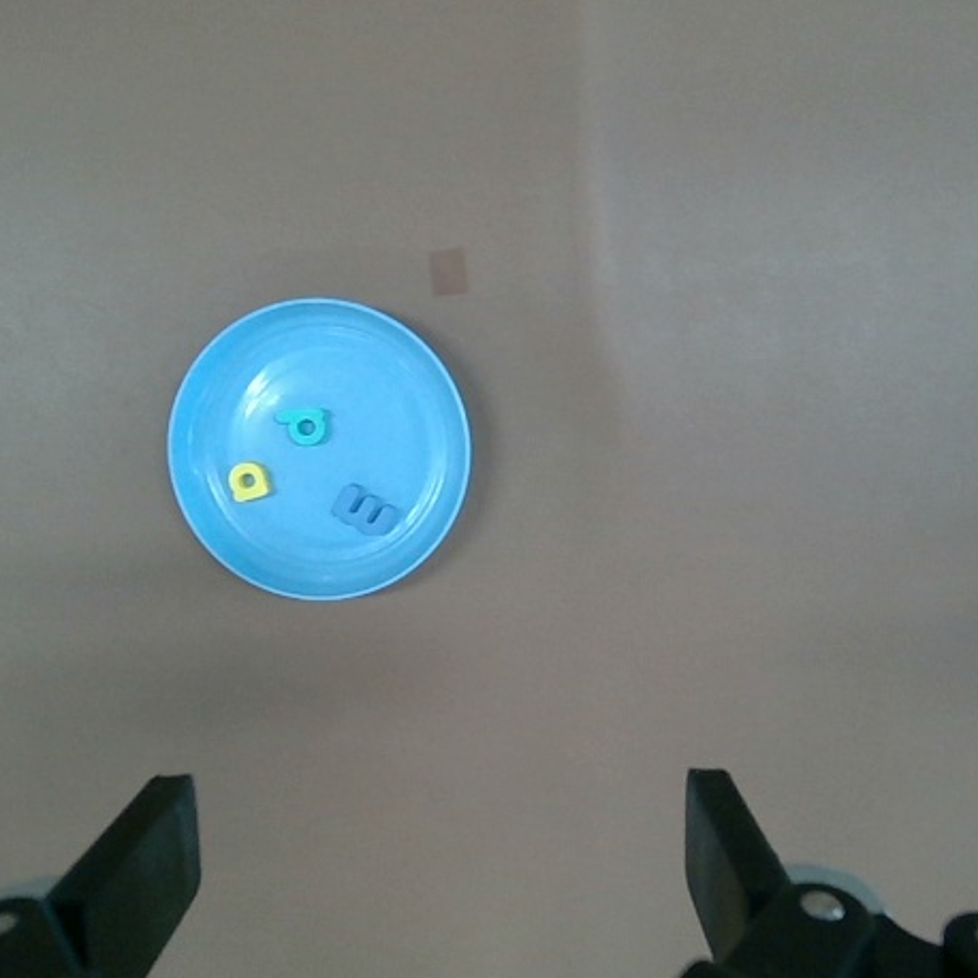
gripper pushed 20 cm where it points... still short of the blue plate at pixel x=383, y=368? Yes
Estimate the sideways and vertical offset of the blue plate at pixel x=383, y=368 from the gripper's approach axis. 7 cm left and 10 cm up
